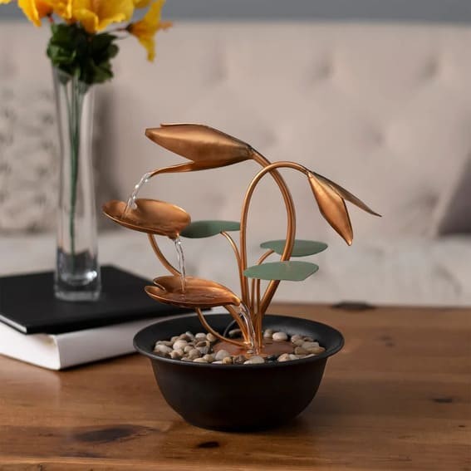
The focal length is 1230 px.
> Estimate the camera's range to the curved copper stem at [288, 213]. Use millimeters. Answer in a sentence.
Along the camera's viewing axis, the curved copper stem at [288, 213] is 1108 millimeters out.
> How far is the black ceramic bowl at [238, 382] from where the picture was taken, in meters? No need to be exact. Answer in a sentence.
From the viewpoint of this photo, the black ceramic bowl at [238, 382] is 1.06 meters away.
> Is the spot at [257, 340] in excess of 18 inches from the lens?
yes
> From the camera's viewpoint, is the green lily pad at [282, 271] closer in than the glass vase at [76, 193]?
yes
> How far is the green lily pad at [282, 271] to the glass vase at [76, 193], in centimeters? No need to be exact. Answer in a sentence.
The 3D distance between the green lily pad at [282, 271] and the glass vase at [76, 193] comes to 53 centimeters.
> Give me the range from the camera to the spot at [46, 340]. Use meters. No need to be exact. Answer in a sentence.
In this image, the depth of the spot at [46, 340] is roughly 1.31 meters.
